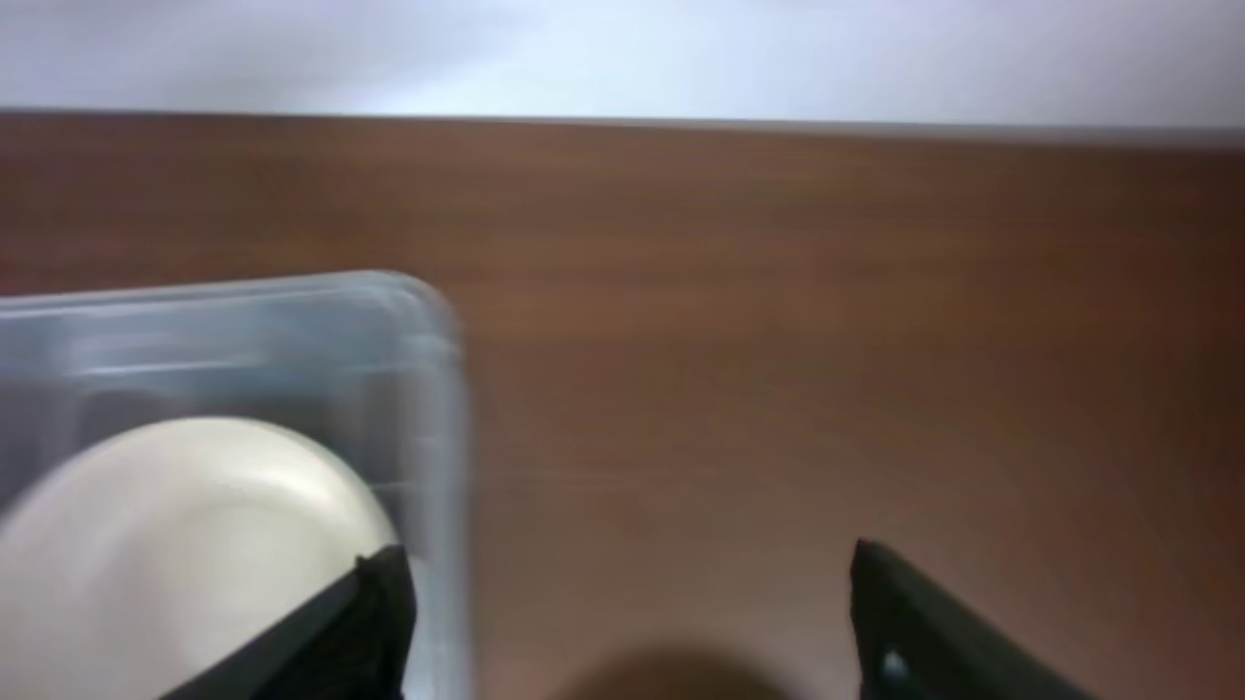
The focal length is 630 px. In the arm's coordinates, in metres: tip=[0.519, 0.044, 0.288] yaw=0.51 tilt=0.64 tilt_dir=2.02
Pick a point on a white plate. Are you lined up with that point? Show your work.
White plate: pixel (205, 518)
Spot straight below the gripper: (596, 504)
Offset right in the image ≈ -0.214 m
Offset up in the image ≈ -0.008 m
Image right, in the arm's axes = (cos(yaw), sin(yaw)) = (cos(0.51), sin(0.51)) = (0.873, 0.488)
Image up, in the arm's axes = (-sin(yaw), cos(yaw)) = (-0.488, 0.873)
Move = offset right · image right + offset up · image up = -0.214 · (0.873, 0.488) + (-0.008) · (-0.488, 0.873) = (-0.183, -0.111) m
New position = tip + move = (0.519, 0.044) + (-0.183, -0.111) = (0.336, -0.067) m
Length of the move = √((-0.183)² + (-0.111)²) = 0.214 m
Lined up (within 0.02 m)? 0.214 ≥ 0.02, so no
